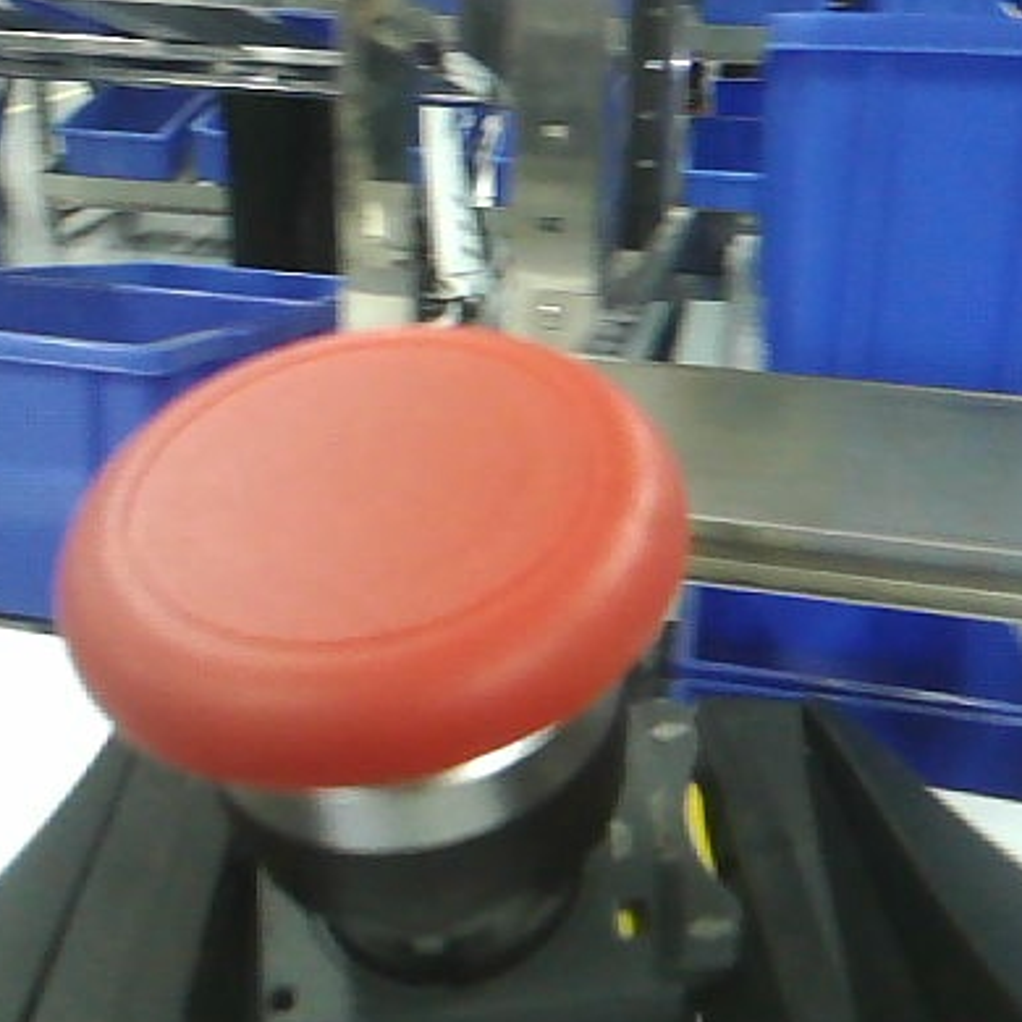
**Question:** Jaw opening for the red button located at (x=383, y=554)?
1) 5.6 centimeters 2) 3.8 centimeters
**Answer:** 2)

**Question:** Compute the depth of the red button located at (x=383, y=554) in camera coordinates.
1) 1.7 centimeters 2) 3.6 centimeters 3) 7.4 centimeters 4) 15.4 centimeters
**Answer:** 3)

